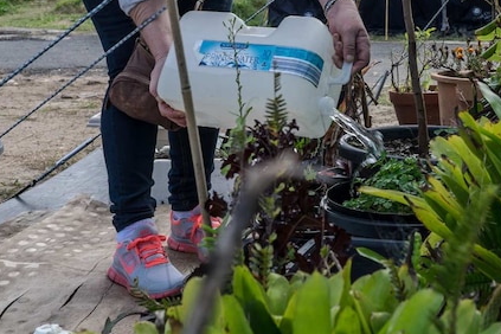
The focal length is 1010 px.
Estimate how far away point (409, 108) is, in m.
4.273
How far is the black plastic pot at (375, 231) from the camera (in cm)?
227.7
